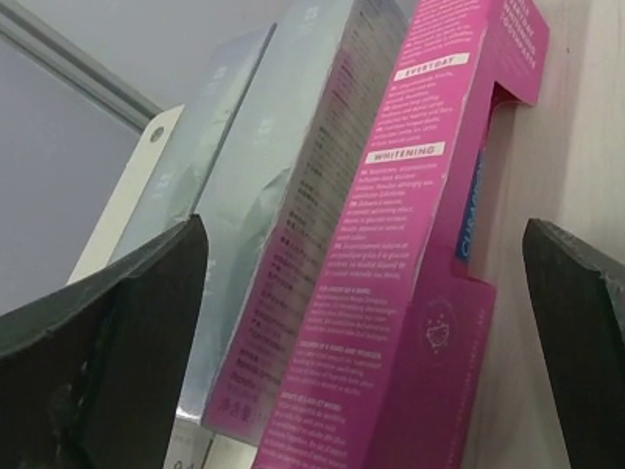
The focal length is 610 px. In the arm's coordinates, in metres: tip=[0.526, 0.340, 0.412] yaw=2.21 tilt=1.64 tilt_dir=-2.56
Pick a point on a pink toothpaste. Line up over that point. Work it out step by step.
Pink toothpaste: pixel (407, 292)
Going straight down, the gripper lands at: (377, 246)
Offset right in the picture ~ 0.008 m
Offset up in the picture ~ -0.015 m
Picture right, in the arm's axes = (cos(yaw), sin(yaw)) = (cos(2.21), sin(2.21)) = (-0.597, 0.803)
Picture up, in the arm's axes = (-sin(yaw), cos(yaw)) = (-0.803, -0.597)
Move = offset right * picture right + offset up * picture up = 0.008 * (-0.597, 0.803) + (-0.015) * (-0.803, -0.597) = (0.007, 0.015) m
Goal = tip + move = (0.526, 0.340) + (0.007, 0.015) = (0.533, 0.355) m
Distance to move = sqrt(0.007**2 + 0.015**2) = 0.017 m
Lined up already (within 0.02 m)? 0.017 < 0.02, so yes
